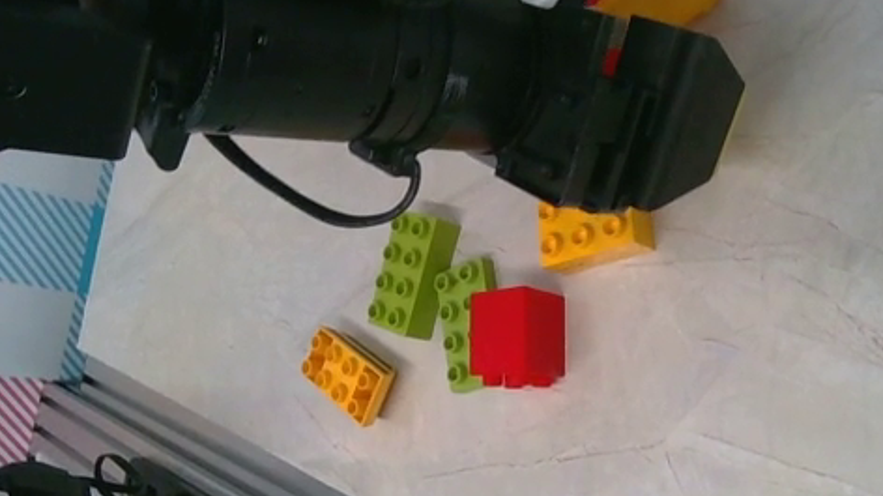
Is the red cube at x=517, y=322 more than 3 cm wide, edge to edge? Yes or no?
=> yes
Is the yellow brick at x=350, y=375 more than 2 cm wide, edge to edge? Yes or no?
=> yes
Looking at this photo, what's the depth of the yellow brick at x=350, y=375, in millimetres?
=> 401 mm
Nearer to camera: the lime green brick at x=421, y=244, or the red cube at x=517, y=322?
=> the red cube
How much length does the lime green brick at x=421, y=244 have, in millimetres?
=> 63 mm
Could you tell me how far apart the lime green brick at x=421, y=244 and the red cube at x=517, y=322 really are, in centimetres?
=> 8.7 cm
